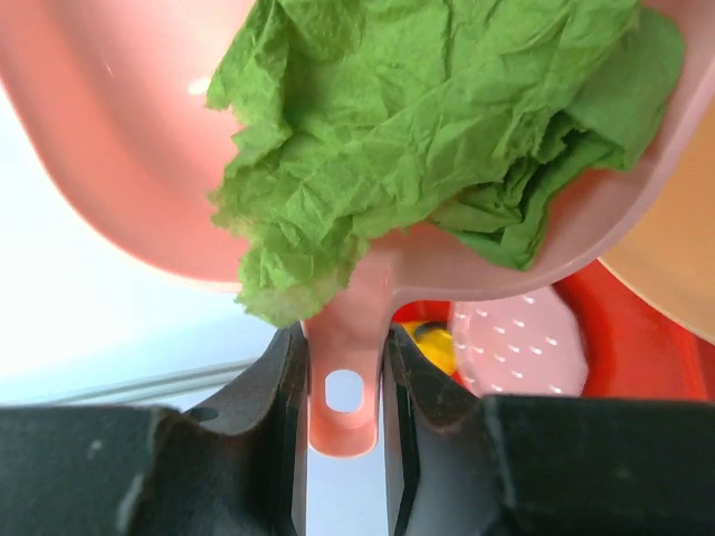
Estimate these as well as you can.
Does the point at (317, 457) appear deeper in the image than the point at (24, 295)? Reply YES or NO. YES
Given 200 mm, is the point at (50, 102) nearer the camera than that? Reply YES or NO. YES
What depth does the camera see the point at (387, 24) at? The camera is 85 mm from the point at (387, 24).
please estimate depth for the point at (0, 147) 404 mm, roughly.
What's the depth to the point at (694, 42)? 81 mm from the camera.
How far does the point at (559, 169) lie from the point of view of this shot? The camera is 97 mm from the point at (559, 169).
